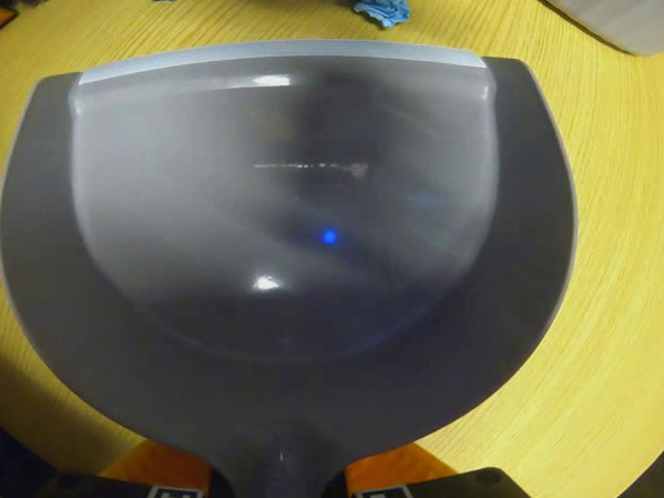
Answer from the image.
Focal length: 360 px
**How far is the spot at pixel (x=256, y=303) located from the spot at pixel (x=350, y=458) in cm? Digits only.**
8.1

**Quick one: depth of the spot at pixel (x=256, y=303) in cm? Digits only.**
14.4

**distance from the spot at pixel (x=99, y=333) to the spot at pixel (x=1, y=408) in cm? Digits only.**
15.1

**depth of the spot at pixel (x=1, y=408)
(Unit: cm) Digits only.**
13.3

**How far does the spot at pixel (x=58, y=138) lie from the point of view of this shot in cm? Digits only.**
12.0

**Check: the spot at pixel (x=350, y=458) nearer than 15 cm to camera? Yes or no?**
Yes

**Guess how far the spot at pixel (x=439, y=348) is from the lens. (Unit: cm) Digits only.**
13.4

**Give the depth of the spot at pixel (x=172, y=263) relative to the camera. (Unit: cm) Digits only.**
13.9

